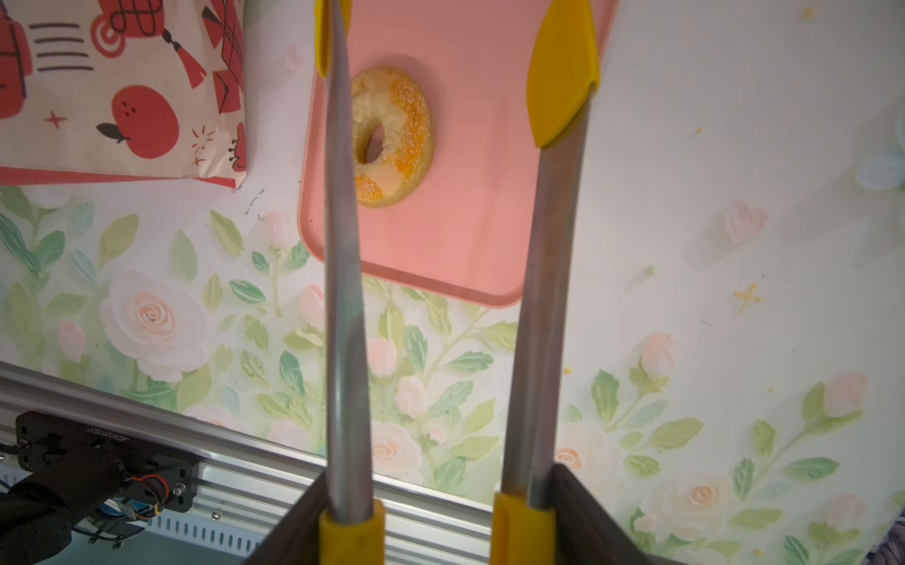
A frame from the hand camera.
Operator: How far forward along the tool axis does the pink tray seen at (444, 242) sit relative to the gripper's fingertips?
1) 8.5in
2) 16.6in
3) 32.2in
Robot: 1) 8.5in
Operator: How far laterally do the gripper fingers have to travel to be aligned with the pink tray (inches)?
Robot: 0.1in left
